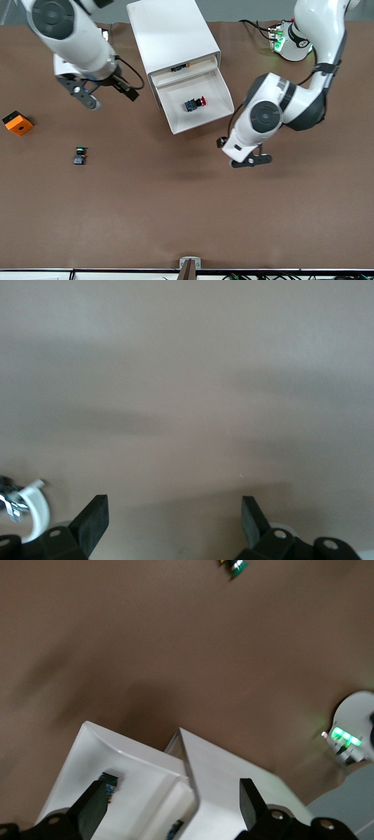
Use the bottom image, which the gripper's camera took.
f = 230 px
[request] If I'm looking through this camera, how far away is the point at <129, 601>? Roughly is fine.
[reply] 0.48 meters, roughly.
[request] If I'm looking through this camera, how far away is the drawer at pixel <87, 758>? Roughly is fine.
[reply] 0.42 meters, roughly.
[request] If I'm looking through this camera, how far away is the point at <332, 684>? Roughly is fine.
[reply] 0.62 meters, roughly.
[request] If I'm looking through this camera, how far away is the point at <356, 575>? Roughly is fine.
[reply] 0.53 meters, roughly.
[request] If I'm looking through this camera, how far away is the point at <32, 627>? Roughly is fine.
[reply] 0.47 meters, roughly.
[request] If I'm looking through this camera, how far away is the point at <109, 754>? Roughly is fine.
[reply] 0.42 meters, roughly.
